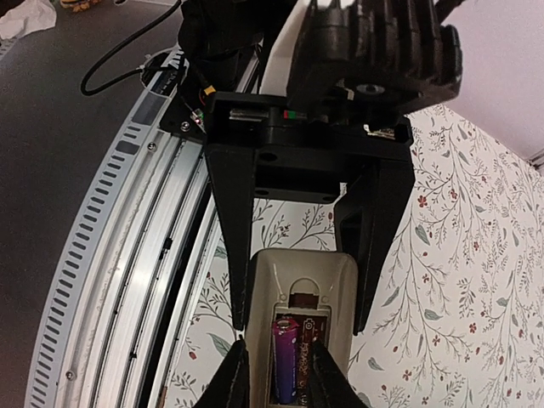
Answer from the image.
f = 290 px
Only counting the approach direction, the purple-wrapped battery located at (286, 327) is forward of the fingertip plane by 15 mm.
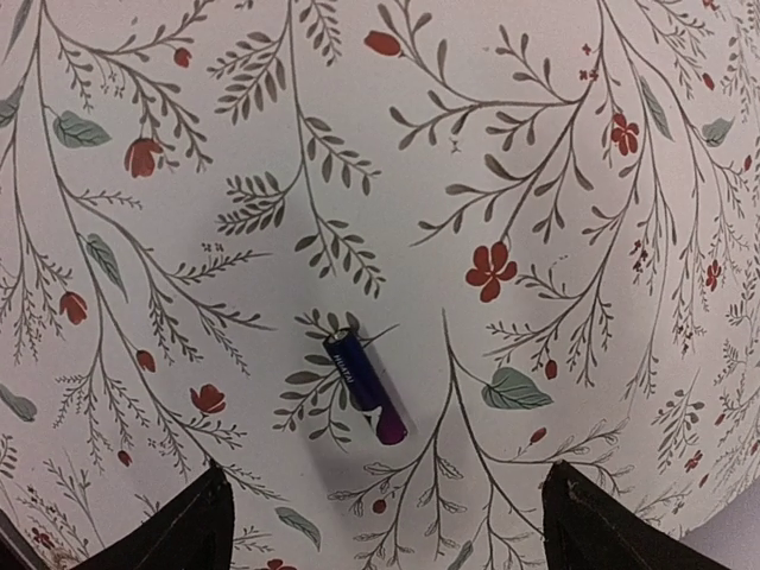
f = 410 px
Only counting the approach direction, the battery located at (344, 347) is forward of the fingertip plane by 37 mm.
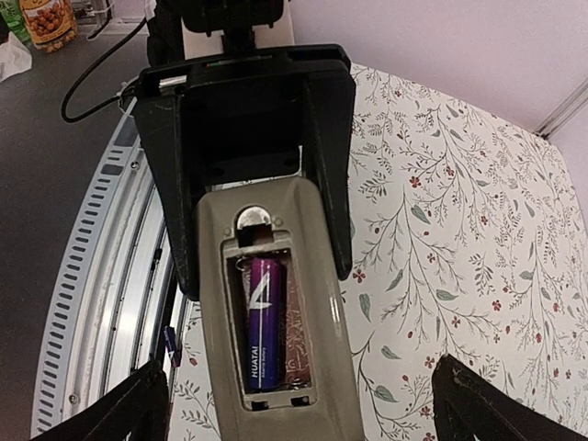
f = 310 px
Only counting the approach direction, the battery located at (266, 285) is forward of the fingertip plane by 17 mm.
